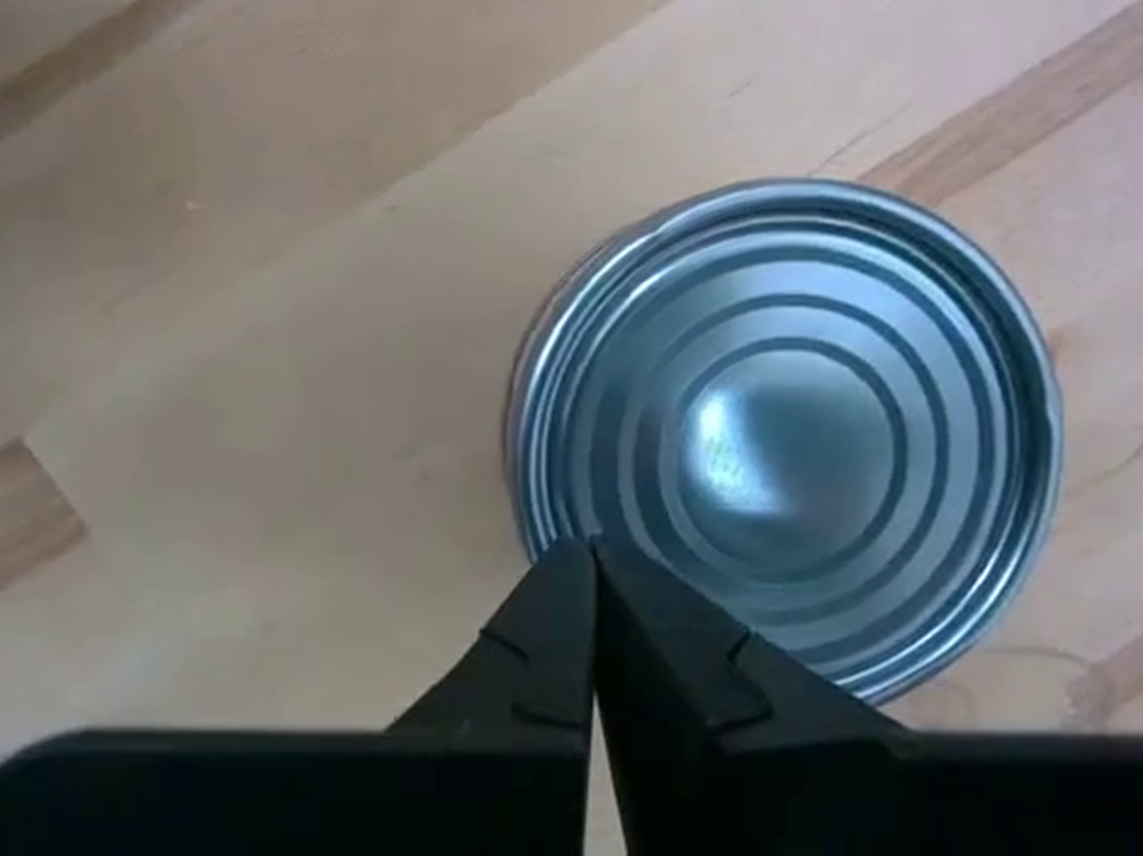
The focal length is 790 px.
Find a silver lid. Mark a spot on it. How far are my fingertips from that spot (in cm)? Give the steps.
Where the fingertips would meet: at (593, 564), depth ≈ 11.0 cm
Silver lid: at (786, 402), depth ≈ 12.7 cm
Ahead = object depth - fingertip depth = 12.7 - 11.0 = 1.7 cm
Right of the fingertips ≈ 3.3 cm
Down from the fingertips ≈ -2.3 cm
Total distance = √(ahead² + right² + down²) = √(1.7² + 3.3² + (-2.3)²) = 4.4 cm
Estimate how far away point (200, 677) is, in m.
0.15
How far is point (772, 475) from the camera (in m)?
0.13
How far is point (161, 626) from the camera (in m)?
0.15
